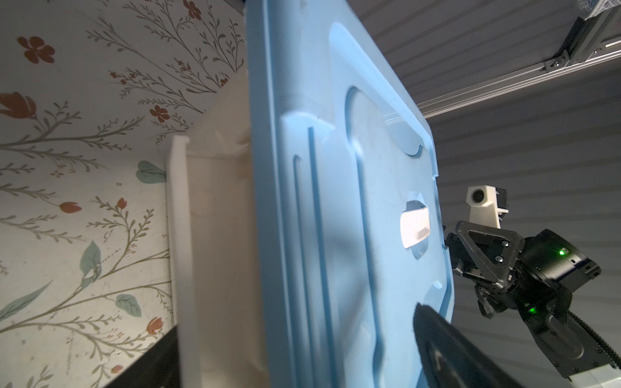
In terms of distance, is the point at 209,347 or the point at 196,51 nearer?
the point at 209,347

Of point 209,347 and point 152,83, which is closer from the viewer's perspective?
point 209,347

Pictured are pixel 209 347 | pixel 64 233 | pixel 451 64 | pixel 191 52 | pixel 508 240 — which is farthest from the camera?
pixel 451 64

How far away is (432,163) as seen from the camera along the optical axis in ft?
0.993

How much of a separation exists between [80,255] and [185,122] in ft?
0.432

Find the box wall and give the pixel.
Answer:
(215, 235)

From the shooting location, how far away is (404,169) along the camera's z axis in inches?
7.07

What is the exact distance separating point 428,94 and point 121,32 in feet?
2.264

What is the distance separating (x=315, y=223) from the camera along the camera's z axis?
76 millimetres

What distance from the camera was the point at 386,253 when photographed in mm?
124

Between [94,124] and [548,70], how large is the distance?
846 millimetres

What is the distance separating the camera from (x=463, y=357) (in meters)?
0.066

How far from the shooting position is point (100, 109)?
168mm

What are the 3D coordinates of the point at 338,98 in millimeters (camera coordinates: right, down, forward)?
(12, -40, 98)

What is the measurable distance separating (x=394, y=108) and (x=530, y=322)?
378mm

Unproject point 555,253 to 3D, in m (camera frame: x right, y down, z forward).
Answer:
(0.349, 0.079, 0.309)

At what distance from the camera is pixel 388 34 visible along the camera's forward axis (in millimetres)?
411

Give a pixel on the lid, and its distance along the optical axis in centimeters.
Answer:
(336, 201), 8.7 centimeters

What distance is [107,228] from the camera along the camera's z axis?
0.164m
